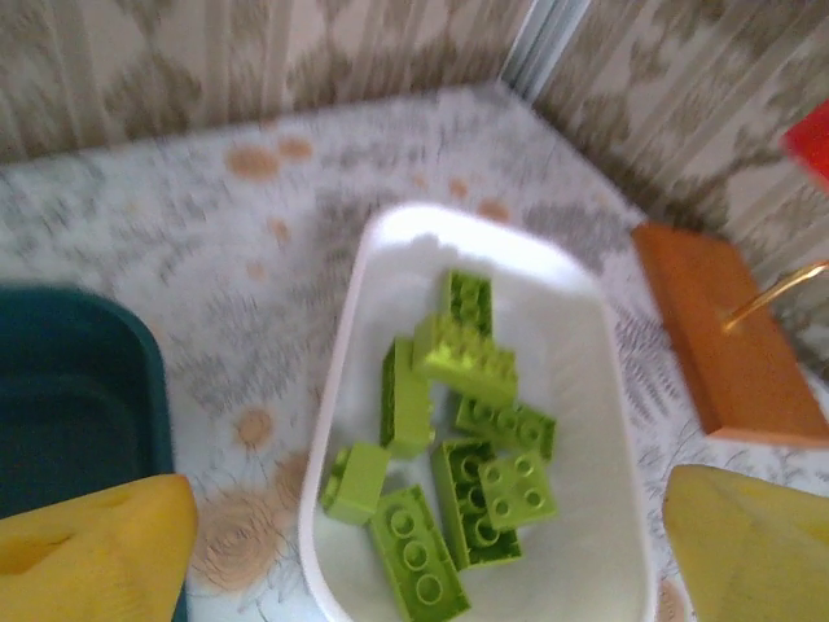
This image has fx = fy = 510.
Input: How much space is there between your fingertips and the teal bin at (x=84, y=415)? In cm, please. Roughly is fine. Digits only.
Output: 22
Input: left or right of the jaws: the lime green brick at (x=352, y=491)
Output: left
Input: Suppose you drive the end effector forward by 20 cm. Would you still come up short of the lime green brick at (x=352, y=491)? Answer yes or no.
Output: No
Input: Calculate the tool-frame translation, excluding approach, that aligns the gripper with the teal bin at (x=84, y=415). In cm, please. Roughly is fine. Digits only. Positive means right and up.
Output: [-17, -8]
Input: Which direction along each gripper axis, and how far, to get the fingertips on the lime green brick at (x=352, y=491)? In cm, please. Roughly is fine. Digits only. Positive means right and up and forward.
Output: [-3, -11, 11]
